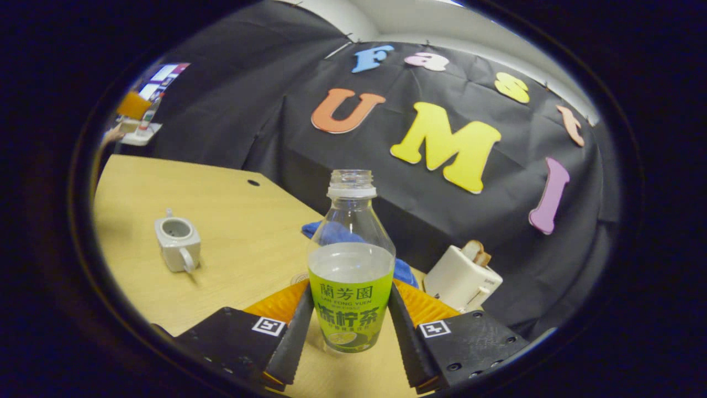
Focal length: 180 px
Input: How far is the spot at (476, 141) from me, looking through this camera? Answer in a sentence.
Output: The camera is 49.0 centimeters from the spot at (476, 141).
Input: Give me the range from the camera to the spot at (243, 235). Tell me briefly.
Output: Depth: 31.6 centimeters.
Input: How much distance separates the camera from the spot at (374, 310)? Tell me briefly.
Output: Close to 10.3 centimeters.
